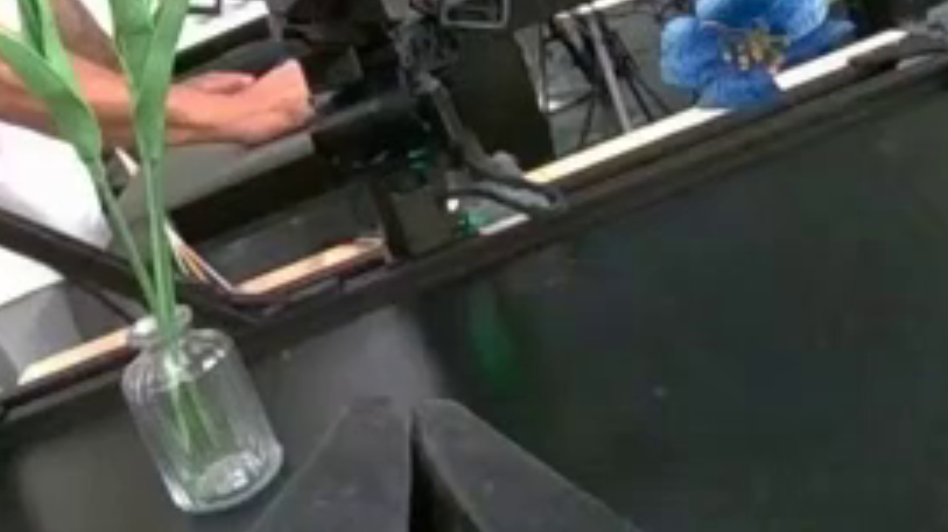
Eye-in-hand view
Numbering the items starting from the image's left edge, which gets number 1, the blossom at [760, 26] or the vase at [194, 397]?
the vase

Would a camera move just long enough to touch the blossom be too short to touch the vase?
yes

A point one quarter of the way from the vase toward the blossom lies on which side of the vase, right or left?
right

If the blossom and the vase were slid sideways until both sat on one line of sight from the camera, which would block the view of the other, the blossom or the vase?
the blossom

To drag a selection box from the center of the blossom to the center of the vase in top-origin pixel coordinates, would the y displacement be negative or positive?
positive

